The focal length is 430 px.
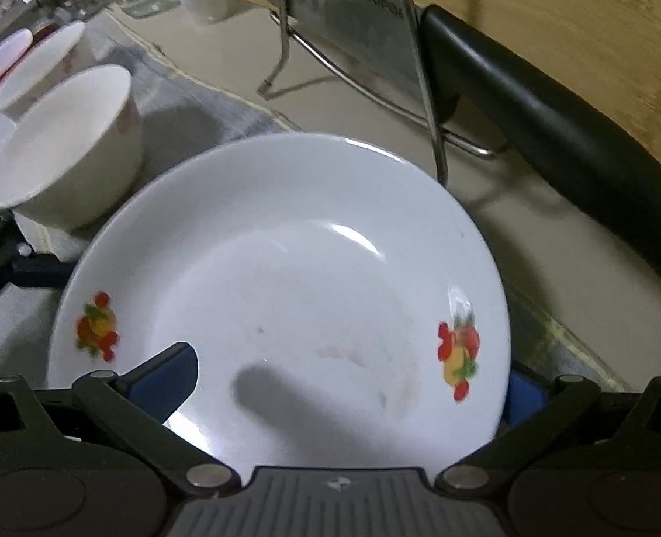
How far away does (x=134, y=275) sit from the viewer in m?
0.186

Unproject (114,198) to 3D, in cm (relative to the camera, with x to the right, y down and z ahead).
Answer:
(-12.0, -3.8, 21.9)

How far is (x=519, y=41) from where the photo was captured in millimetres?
119

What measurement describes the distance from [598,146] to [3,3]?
1.336 meters

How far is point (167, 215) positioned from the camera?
0.191 m

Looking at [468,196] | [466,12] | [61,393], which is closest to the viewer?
[61,393]

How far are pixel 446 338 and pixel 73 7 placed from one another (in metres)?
0.701

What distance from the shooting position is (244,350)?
17.2 cm

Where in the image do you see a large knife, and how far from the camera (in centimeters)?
(471,82), 12.4 centimeters

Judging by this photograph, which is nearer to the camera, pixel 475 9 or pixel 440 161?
pixel 475 9

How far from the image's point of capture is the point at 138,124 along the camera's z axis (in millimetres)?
223

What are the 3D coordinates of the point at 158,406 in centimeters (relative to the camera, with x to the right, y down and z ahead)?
(-4.6, 3.7, 10.6)

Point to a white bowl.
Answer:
(67, 152)

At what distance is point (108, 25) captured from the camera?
39.2 cm

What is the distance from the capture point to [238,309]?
0.593 feet

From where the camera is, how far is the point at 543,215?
0.575 ft

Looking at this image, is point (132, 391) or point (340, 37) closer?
point (132, 391)

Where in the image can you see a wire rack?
[353,23]

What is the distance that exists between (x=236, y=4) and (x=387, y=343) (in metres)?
0.328

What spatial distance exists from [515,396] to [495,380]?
0.011 meters
